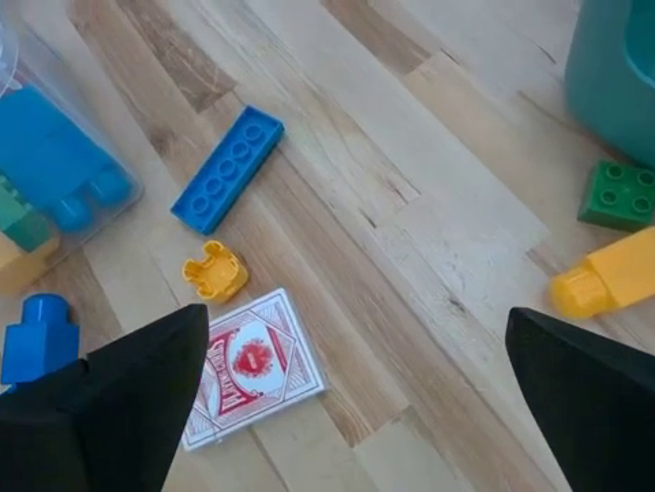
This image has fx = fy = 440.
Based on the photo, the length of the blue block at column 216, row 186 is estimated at 9.7cm.
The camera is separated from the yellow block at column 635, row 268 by 22.7cm.
